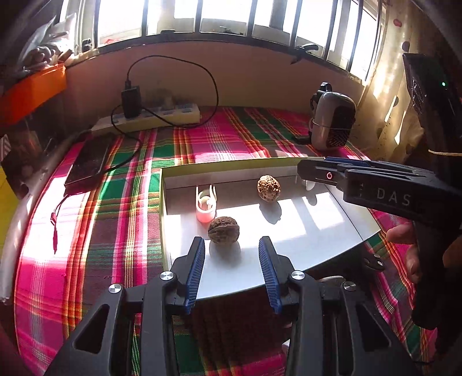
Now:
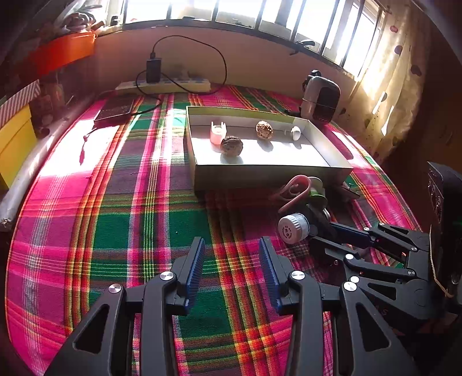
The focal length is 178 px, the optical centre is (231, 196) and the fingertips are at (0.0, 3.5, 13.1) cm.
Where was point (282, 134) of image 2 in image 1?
[292, 183]
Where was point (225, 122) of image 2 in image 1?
[215, 182]
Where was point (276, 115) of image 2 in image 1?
[283, 157]
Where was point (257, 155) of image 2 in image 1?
[260, 228]
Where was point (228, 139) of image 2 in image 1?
[218, 225]
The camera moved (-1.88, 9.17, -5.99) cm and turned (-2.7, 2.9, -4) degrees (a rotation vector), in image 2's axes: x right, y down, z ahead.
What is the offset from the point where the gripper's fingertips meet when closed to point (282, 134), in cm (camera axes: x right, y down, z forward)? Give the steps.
Match in image 1: (292, 183)
Lens distortion: too large to triangulate
Estimated depth ~ 31.5 cm
Right of the camera ~ 9.8 cm
Down from the camera ~ -11.8 cm
Offset = (right, down, depth) - fingertips = (9.8, -11.8, 31.5) - (0.0, 3.5, 13.1) = (9.8, -15.3, 18.4) cm
Between the fingers? no
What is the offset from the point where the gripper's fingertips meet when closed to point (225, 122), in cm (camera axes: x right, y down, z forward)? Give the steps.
Match in image 1: (215, 182)
Lens distortion: too large to triangulate
Estimated depth ~ 28.3 cm
Right of the camera ~ -1.1 cm
Down from the camera ~ -12.6 cm
Offset = (right, down, depth) - fingertips = (-1.1, -12.6, 28.3) - (0.0, 3.5, 13.1) = (-1.1, -16.1, 15.2) cm
Between the fingers? no
